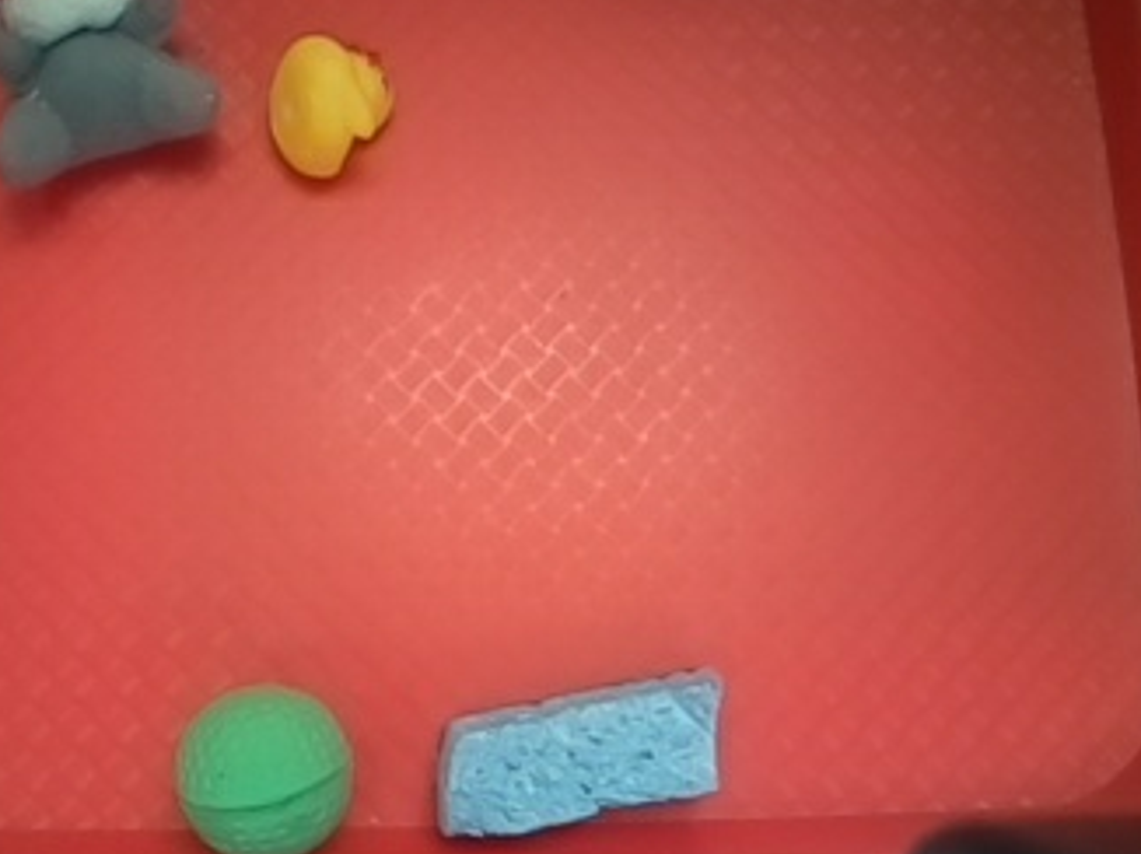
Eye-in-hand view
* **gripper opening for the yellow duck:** 1.3 in
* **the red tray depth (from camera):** 11.8 in
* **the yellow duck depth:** 11.3 in
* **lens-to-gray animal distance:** 10.8 in
